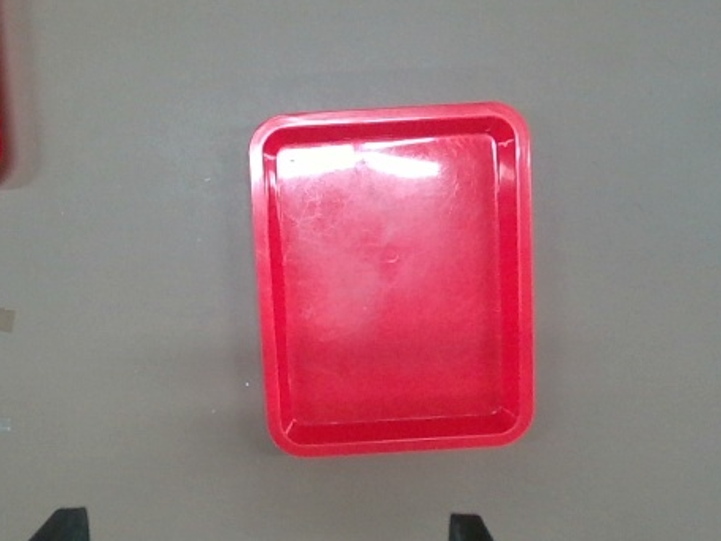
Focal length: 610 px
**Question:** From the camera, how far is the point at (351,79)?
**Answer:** 60.8 cm

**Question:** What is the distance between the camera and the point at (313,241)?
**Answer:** 61.4 cm

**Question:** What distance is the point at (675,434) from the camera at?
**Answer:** 65.6 cm

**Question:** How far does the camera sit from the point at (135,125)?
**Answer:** 59.6 cm

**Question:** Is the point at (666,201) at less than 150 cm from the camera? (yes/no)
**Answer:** Yes

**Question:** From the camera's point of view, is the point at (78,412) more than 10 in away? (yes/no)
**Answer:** Yes

